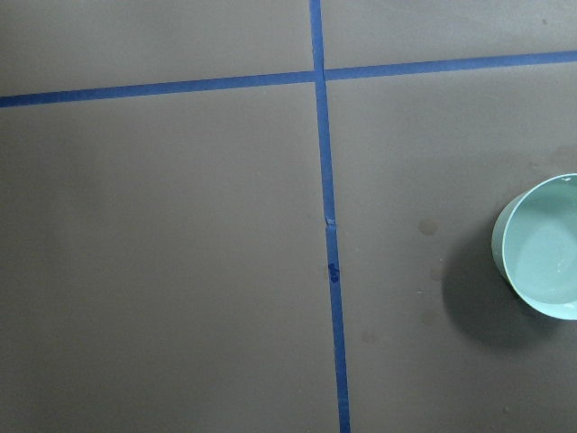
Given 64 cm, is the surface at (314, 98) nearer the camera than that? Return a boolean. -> true
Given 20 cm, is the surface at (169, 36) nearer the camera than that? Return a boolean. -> false
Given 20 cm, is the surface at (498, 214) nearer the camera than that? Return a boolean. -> false
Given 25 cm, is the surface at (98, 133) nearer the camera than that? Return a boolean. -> false
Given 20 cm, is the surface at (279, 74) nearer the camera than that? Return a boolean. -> false
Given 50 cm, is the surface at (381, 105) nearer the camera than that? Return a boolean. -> true
